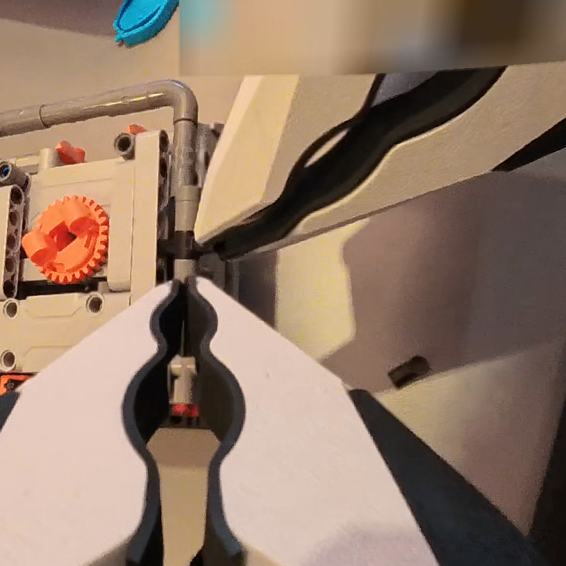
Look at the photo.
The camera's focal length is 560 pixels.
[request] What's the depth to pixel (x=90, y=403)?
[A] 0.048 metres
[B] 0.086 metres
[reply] [B] 0.086 metres
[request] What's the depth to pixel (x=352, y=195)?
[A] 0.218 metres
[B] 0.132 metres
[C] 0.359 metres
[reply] [B] 0.132 metres
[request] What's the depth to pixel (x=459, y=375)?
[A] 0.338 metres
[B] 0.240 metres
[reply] [B] 0.240 metres
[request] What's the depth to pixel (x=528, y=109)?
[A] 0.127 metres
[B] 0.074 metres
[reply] [A] 0.127 metres
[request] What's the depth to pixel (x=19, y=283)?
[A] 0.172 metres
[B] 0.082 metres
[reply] [A] 0.172 metres
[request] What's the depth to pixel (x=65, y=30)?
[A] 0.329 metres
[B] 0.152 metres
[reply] [A] 0.329 metres
